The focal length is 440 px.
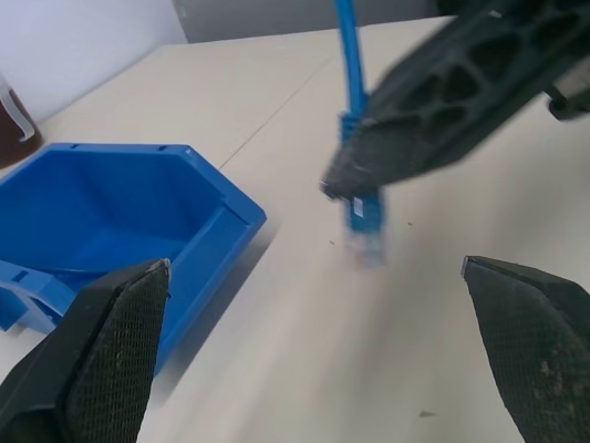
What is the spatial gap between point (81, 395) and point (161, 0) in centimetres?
94.3

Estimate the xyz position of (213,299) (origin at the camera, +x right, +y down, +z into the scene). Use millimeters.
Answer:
(-52, 50, 277)

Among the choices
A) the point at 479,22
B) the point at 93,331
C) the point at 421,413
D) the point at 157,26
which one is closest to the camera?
the point at 93,331

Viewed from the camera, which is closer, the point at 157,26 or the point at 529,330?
the point at 529,330

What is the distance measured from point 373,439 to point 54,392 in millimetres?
159

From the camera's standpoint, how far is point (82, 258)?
345 mm

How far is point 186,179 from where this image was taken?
10.13 inches

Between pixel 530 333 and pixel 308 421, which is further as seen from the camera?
pixel 308 421

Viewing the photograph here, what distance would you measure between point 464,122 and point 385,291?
0.16m

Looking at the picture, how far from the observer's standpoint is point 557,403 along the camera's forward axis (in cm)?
6.9

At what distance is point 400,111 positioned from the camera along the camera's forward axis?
0.09 m

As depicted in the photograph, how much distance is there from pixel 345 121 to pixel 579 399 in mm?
66

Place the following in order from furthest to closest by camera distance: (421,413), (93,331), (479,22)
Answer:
(421,413) → (479,22) → (93,331)

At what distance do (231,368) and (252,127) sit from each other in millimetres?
293

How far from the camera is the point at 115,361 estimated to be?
2.73 inches

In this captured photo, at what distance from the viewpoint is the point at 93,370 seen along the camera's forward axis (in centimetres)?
6.2

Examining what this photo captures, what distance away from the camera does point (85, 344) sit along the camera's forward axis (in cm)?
6.3

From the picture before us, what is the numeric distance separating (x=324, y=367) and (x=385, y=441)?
0.05 meters

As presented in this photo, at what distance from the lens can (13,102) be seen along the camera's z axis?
0.56 metres

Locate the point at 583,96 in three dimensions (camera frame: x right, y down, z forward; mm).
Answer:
(73, -32, 112)

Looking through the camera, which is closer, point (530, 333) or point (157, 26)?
point (530, 333)

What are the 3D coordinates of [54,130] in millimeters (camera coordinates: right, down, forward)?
(-357, -136, 641)

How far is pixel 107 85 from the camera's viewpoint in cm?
74.5
